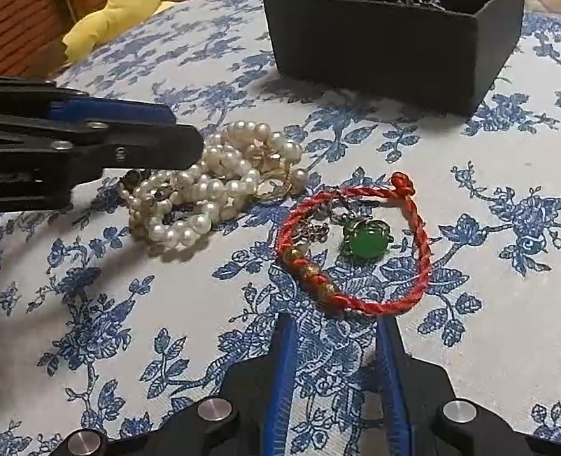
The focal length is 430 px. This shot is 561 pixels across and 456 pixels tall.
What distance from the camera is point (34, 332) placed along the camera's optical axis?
165 mm

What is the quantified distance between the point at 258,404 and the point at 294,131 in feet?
0.537

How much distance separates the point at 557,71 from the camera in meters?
0.220

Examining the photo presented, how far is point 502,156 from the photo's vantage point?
177mm

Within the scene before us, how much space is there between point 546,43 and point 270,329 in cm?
27.4

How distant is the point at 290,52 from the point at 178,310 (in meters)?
0.167

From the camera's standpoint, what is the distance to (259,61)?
0.955 ft

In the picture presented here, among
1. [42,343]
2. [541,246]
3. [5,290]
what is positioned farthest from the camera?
[5,290]

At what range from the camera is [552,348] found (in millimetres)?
113

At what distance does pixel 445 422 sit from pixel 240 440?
0.038m

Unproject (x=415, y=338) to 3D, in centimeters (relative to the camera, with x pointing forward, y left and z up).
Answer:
(12.9, -4.2, -3.6)

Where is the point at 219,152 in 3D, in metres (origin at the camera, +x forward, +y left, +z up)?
(0.196, 0.029, 0.035)

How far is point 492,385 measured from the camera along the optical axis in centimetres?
11.2

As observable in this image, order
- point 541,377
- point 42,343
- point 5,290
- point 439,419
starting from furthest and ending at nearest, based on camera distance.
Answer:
point 5,290
point 42,343
point 541,377
point 439,419

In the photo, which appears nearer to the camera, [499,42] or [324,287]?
[324,287]

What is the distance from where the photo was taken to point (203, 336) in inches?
5.83

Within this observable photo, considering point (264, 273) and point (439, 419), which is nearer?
point (439, 419)

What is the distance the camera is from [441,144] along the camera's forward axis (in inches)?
7.51

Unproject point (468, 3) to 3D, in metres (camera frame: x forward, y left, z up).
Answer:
(0.256, -0.130, 0.162)

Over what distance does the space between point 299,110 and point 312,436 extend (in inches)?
6.82

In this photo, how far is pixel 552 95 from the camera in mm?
203

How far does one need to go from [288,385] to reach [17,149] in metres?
0.092

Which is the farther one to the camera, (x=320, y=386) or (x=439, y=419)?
(x=320, y=386)
